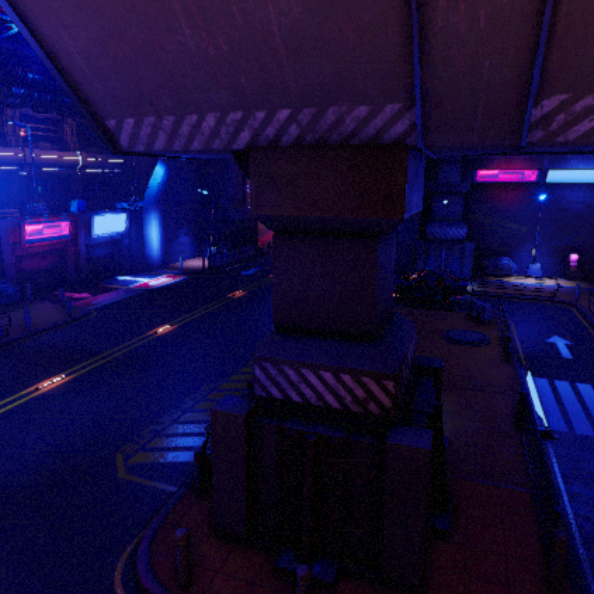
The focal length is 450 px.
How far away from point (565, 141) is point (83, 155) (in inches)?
1505

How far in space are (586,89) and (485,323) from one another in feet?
59.7

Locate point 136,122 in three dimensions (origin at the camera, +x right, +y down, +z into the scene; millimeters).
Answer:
(-2809, -3097, 7855)

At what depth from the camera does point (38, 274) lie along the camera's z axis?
29244 mm

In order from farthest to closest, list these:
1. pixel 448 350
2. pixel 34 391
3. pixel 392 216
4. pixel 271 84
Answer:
pixel 448 350, pixel 34 391, pixel 392 216, pixel 271 84

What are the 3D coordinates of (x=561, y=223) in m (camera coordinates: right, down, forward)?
(19.36, -5.44, 31.86)

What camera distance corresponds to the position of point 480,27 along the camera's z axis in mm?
4991

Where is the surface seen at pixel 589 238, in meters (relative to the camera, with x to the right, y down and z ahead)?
(21.16, -4.36, 31.45)

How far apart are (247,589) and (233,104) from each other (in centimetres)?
809

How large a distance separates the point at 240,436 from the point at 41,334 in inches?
662

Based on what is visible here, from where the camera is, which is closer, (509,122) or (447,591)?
(509,122)

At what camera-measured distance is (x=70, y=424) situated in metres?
13.7

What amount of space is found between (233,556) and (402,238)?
26.9m

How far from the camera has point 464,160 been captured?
30.2 m

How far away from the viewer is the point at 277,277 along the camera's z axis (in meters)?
8.48

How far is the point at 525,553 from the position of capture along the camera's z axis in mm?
8637

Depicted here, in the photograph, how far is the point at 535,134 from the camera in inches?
236

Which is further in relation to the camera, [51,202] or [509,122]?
[51,202]

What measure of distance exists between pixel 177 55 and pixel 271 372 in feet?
18.1

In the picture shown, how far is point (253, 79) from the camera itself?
6438 millimetres

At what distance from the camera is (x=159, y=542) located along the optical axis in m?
9.10

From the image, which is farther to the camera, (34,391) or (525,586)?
(34,391)

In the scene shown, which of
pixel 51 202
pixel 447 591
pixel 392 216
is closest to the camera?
pixel 392 216
